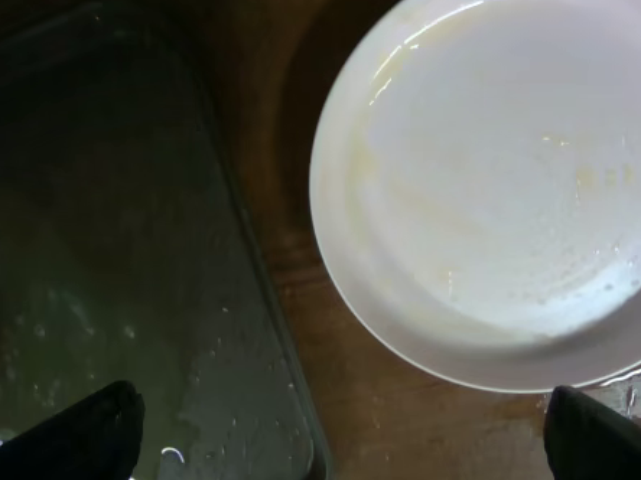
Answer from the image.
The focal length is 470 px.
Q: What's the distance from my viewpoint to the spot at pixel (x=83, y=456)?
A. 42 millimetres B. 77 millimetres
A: B
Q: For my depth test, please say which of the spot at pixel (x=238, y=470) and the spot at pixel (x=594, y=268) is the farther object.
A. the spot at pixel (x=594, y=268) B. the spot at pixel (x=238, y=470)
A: B
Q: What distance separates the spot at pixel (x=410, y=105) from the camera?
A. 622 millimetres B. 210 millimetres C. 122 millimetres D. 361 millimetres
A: B
